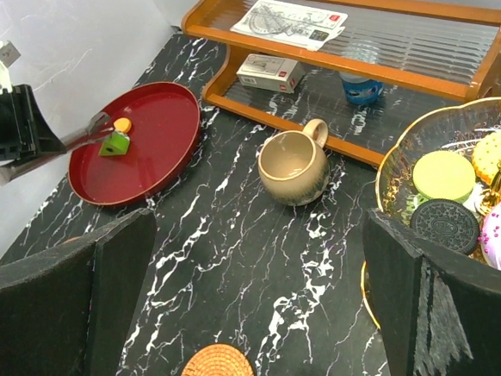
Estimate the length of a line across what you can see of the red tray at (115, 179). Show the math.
Actual span ~ 29.6 cm
Edges: (96, 204), (181, 86)
Span in the image = sqrt((181 - 96)**2 + (204 - 86)**2) = 145 px
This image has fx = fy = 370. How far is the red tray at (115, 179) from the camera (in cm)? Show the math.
Distance from the camera = focal length * actual span / span in the image = 370 * 29.6 / 145 = 75.5 cm
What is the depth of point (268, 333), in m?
0.490
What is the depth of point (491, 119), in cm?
28.4
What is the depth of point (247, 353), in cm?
48.5
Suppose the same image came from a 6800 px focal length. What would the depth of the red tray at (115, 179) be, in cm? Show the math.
Distance from the camera = focal length * actual span / span in the image = 6800 * 29.6 / 145 = 1388.1 cm
